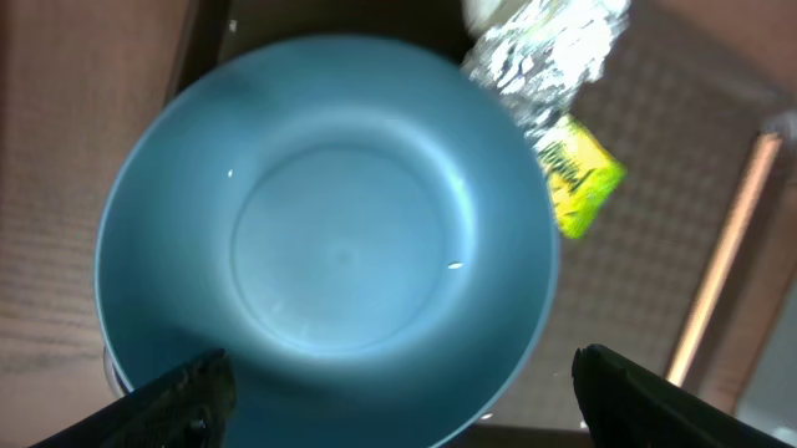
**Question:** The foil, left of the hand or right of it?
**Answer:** For the foil, it's right.

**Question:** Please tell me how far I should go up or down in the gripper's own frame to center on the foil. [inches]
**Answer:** 2.4 in up in the tool frame.

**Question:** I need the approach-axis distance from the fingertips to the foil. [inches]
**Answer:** 5.5 in.

